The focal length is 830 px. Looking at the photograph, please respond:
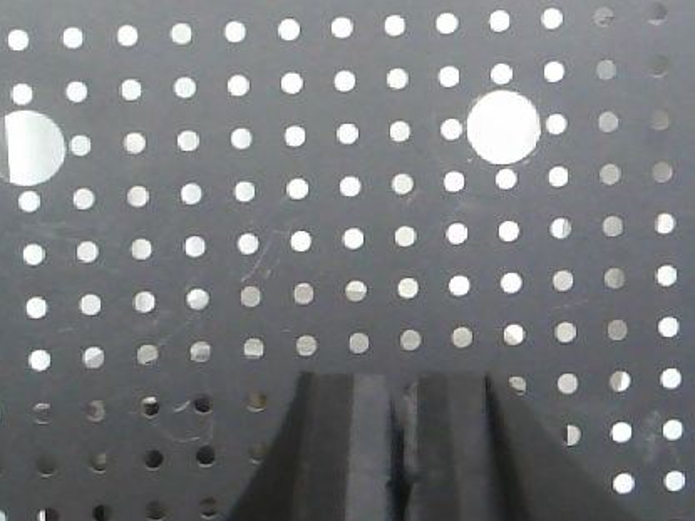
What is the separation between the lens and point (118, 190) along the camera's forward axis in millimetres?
252

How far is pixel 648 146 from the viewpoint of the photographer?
0.810ft

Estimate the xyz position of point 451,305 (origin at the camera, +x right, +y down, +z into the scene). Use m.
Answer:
(0.031, 0.014, 0.247)

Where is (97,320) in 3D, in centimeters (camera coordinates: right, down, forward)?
(-7.3, 1.8, 25.2)

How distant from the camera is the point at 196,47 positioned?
248 millimetres

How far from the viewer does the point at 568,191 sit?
0.812 ft

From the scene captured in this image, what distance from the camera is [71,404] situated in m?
0.255

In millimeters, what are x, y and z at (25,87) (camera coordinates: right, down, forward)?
(-95, -51, 251)

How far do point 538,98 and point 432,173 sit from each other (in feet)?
0.130

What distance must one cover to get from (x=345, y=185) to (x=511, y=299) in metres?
0.060

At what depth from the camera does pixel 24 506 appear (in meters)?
0.258

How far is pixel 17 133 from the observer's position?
253mm

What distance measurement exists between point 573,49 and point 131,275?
14.9 cm

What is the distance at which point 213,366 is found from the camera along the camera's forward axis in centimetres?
25.1

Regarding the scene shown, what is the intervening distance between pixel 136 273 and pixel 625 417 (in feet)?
0.497

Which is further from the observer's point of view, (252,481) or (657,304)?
(657,304)

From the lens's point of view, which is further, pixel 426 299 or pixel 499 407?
pixel 426 299

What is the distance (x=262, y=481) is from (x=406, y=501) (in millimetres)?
16

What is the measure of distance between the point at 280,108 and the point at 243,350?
0.241 ft

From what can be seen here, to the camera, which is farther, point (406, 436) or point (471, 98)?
point (471, 98)

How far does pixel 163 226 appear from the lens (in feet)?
0.821
